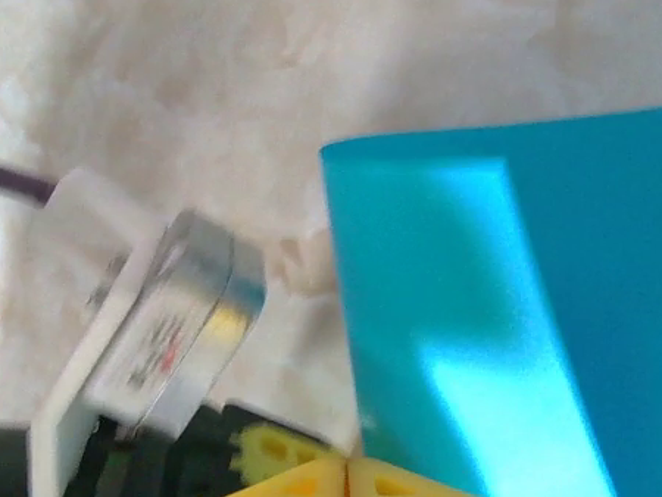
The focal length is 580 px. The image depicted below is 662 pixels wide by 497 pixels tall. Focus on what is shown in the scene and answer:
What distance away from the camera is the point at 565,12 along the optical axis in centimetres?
15.6

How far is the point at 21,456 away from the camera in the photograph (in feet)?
0.50

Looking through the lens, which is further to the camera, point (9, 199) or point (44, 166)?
point (9, 199)

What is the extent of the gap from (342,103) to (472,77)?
4.9 centimetres

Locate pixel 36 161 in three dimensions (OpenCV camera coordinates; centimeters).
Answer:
(-17.2, -5.1, 34.1)

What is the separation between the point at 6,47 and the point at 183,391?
33.1 cm

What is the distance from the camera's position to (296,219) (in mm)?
216

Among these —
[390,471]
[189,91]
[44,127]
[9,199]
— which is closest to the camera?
[390,471]

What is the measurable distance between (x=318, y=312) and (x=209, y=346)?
3.45 inches

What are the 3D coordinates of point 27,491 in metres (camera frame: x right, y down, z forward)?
(-0.077, 0.062, 0.145)

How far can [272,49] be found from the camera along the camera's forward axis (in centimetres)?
22.4

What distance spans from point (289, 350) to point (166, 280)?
105 mm

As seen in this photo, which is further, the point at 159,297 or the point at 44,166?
the point at 44,166

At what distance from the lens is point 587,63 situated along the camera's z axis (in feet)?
0.50

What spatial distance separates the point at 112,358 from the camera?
123mm

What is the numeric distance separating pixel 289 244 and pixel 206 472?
90 millimetres

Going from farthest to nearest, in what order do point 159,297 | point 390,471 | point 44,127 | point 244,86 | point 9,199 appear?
1. point 9,199
2. point 44,127
3. point 244,86
4. point 159,297
5. point 390,471

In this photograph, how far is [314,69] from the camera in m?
0.21

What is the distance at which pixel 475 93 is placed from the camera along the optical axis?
172mm

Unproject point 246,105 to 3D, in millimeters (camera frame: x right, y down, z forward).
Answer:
(-33, -57, 232)

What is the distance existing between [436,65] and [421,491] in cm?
13.9

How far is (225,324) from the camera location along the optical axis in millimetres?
123

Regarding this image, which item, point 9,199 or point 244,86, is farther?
point 9,199
